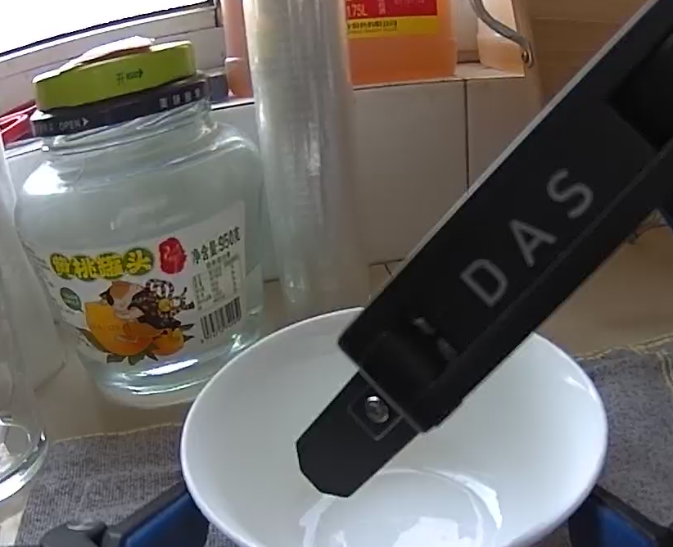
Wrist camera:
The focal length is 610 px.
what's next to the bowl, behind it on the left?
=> a glass jar with a green lid
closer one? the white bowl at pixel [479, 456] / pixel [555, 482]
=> Looks like pixel [555, 482].
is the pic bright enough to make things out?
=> Yes, it's well lit, with a very bright patch at the top left.
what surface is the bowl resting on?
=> It's on a grey cloth with yellowish stitching along its edge.
